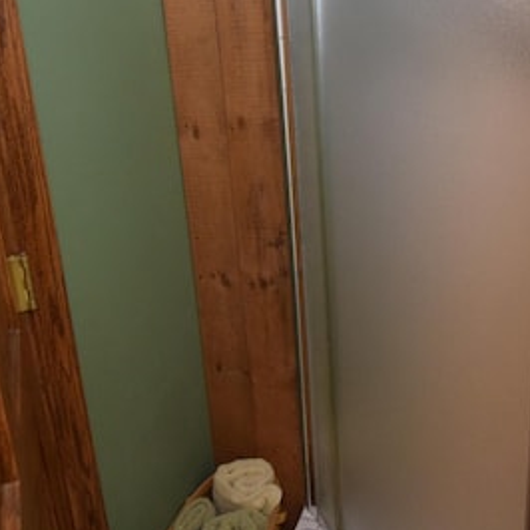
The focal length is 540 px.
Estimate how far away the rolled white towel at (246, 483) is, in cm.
143.4
